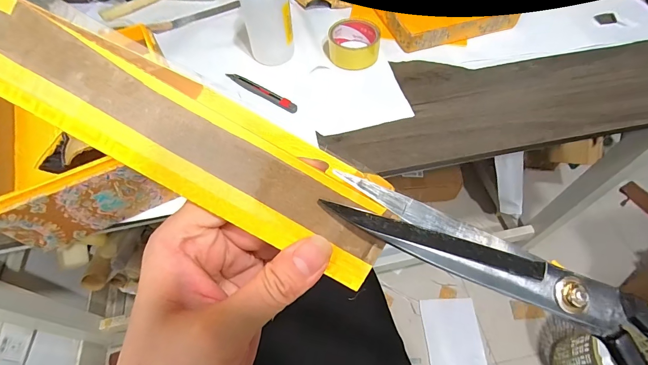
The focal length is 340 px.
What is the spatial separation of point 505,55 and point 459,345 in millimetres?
808

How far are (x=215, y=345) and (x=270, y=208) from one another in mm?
60

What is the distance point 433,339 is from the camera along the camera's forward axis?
1.00m

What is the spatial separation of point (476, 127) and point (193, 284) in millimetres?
484

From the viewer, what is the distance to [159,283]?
0.15 metres

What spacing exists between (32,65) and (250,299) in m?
0.14

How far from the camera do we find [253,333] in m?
0.14

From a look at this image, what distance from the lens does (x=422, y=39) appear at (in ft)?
1.98

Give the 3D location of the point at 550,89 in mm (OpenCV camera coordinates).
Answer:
(376, -154, 559)

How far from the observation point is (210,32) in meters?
0.67

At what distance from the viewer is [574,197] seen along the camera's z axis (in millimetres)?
848

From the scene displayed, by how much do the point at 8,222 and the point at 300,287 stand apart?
0.39 m

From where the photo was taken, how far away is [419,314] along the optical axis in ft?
3.40

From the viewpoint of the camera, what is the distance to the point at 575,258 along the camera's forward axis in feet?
3.63

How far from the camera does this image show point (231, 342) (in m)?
0.13

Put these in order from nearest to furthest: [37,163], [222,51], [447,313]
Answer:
[37,163], [222,51], [447,313]

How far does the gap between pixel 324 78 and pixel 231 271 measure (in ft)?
1.55

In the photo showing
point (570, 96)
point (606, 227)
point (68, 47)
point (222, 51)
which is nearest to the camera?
point (68, 47)

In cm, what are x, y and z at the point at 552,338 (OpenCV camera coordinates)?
(67.2, 45.8, 98.3)

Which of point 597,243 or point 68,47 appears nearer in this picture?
point 68,47

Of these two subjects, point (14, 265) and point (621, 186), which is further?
point (621, 186)

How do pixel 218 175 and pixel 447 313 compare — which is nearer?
pixel 218 175

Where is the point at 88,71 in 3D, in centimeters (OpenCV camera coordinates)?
(-10.4, -4.9, 15.0)
